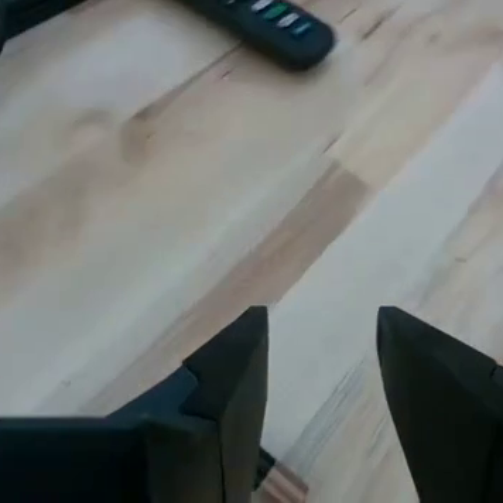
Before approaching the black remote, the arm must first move 1.2 cm left and 9.1 cm up.
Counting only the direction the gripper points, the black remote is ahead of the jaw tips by 21.8 cm.
